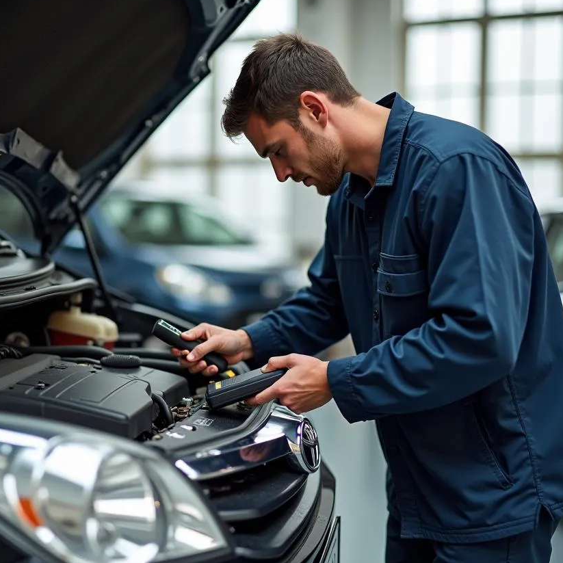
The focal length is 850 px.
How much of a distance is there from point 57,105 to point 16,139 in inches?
6.1

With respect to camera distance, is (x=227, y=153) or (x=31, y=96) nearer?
(x=31, y=96)

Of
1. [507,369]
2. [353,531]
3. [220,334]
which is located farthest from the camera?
[353,531]

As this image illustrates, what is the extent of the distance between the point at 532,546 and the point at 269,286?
4.44 meters

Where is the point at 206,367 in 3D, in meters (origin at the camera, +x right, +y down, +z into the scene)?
(-0.18, 0.21, 2.05)

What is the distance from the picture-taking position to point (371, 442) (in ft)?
14.6

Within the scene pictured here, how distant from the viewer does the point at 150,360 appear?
7.14 feet

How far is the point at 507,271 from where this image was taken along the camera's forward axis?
152cm

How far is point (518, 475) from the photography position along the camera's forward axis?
63.7 inches

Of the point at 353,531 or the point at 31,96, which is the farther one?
the point at 353,531

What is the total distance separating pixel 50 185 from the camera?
2471 millimetres

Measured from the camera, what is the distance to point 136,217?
6381 millimetres

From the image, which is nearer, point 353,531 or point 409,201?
point 409,201

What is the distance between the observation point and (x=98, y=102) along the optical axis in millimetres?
2357

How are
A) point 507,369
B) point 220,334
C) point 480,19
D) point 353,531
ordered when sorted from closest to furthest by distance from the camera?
point 507,369, point 220,334, point 353,531, point 480,19

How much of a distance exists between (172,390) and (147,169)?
498 inches

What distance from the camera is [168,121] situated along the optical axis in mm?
13644

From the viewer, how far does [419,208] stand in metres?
1.62

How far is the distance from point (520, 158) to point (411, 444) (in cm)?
1138

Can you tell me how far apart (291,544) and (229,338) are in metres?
0.69

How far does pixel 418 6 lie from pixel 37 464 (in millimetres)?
12552

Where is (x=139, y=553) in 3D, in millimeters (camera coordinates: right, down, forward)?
(-208, 400, 1230)

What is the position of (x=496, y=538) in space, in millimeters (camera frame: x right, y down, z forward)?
(405, 484, 1599)
